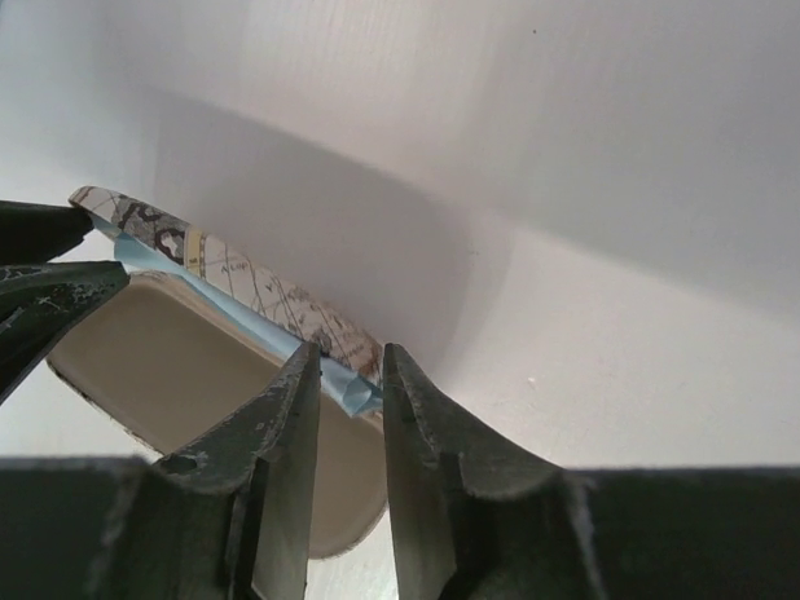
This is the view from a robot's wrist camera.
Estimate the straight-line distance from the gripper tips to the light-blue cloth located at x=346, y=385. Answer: 0.023 meters
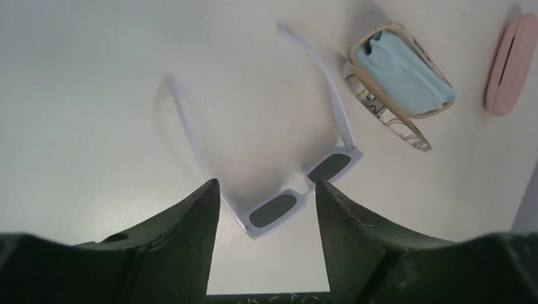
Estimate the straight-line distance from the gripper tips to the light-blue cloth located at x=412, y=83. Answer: 0.256 meters
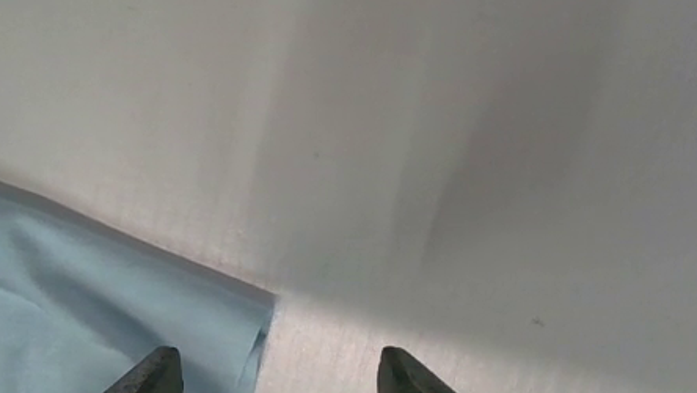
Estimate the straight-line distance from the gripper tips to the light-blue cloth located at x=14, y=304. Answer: 0.091 meters
